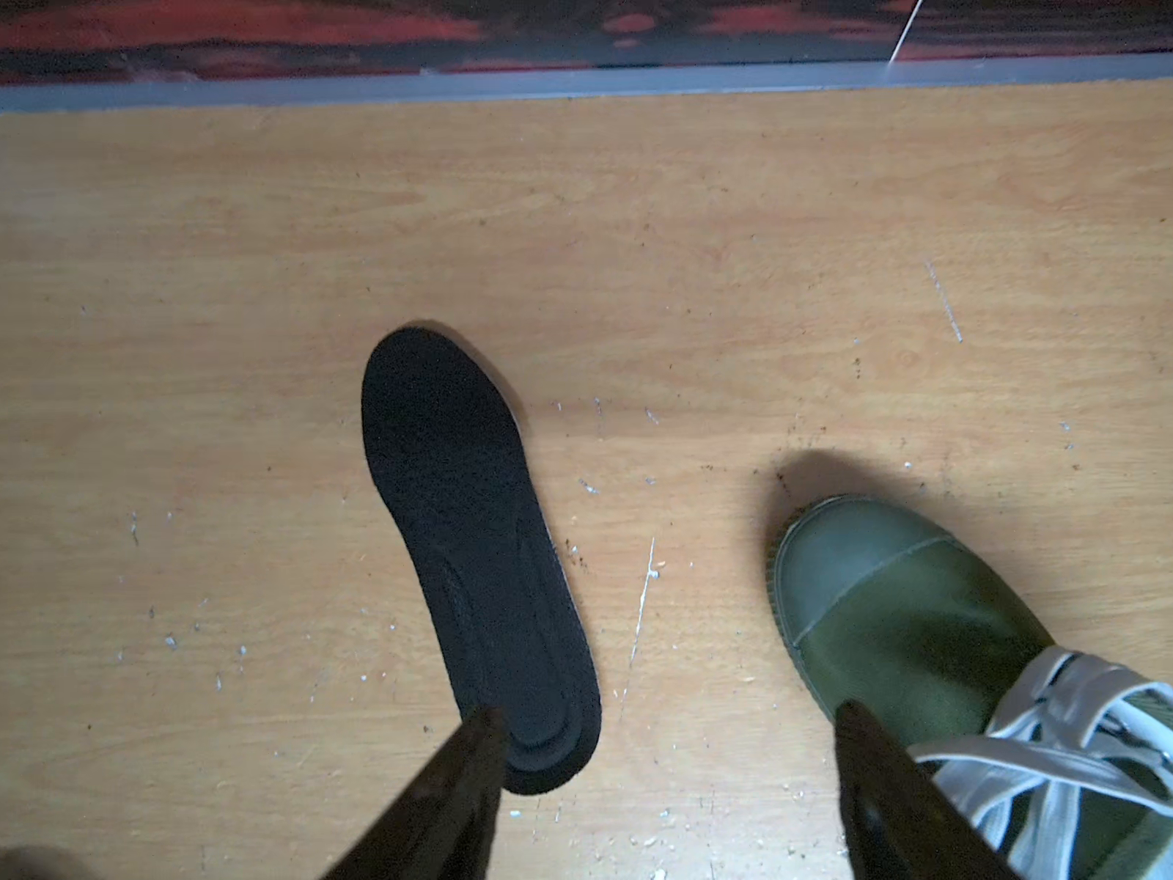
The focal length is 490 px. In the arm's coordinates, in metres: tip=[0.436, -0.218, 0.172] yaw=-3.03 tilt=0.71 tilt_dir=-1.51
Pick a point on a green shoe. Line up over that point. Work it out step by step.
Green shoe: at (1089, 780)
Going straight down, the gripper lands at: (641, 629)
Offset right in the image ≈ 0.137 m
Offset up in the image ≈ -0.032 m
Image right, in the arm's axes = (cos(yaw), sin(yaw)) = (cos(-3.03), sin(-3.03)) = (-0.994, -0.111)
Image up, in the arm's axes = (-sin(yaw), cos(yaw)) = (0.111, -0.994)
Move = offset right × image right + offset up × image up = 0.137 × (-0.994, -0.111) + (-0.032) × (0.111, -0.994) = (-0.140, 0.017) m
New position = tip + move = (0.436, -0.218) + (-0.140, 0.017) = (0.296, -0.201) m
Length of the move = √((-0.140)² + 0.017²) = 0.141 m
Lined up to begin with (within 0.02 m)? 0.141 ≥ 0.02, so no
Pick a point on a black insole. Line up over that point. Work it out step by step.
Black insole: at (443, 447)
Going straight down, the gripper lands at: (641, 629)
Offset right in the image ≈ -0.107 m
Offset up in the image ≈ 0.087 m
Image right, in the arm's axes = (cos(yaw), sin(yaw)) = (cos(-3.03), sin(-3.03)) = (-0.994, -0.111)
Image up, in the arm's axes = (-sin(yaw), cos(yaw)) = (0.111, -0.994)
Move = offset right × image right + offset up × image up = -0.107 × (-0.994, -0.111) + 0.087 × (0.111, -0.994) = (0.116, -0.075) m
New position = tip + move = (0.436, -0.218) + (0.116, -0.075) = (0.552, -0.293) m
Length of the move = √(0.116² + (-0.075)²) = 0.138 m
Lined up to begin with (within 0.02 m)? 0.138 ≥ 0.02, so no
